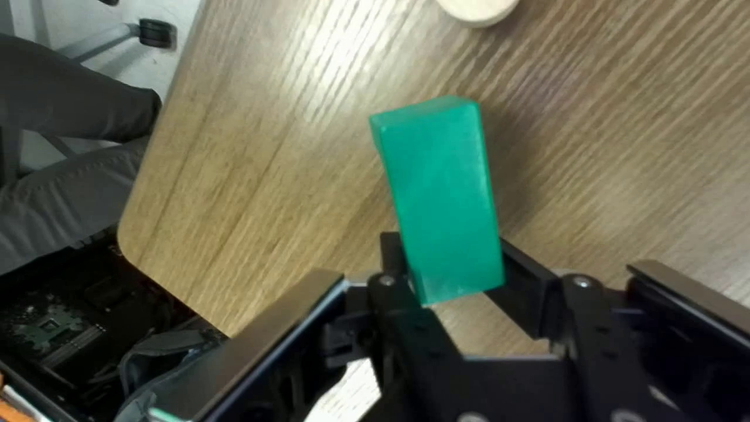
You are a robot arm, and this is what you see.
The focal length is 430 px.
**The length of the green block is what, in mm? A rough figure will do.**
64

